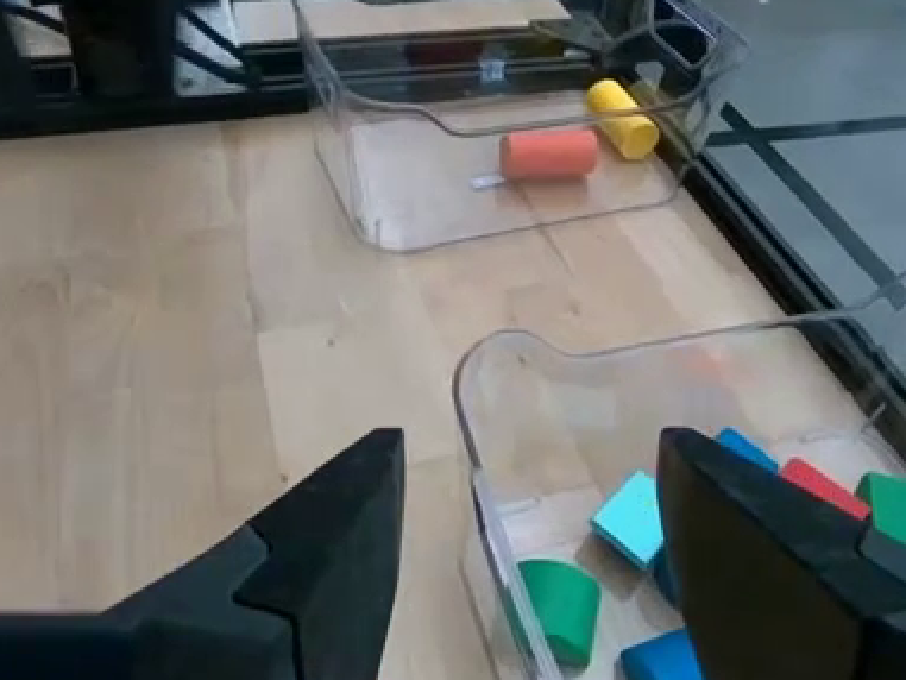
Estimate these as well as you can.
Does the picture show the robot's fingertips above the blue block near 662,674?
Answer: yes
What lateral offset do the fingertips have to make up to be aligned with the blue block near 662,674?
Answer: 6.3 centimetres to the right
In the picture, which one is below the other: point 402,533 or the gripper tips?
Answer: point 402,533
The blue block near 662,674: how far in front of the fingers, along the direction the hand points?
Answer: 12.3 centimetres
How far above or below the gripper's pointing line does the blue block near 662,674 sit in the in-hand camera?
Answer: 16.1 centimetres down
